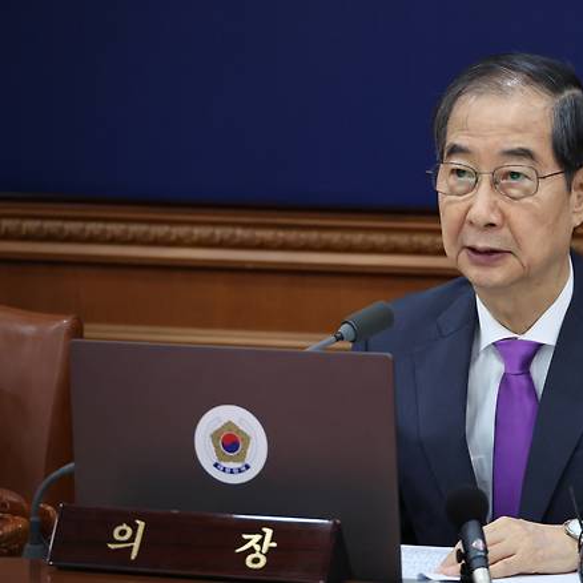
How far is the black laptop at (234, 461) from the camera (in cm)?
521.3
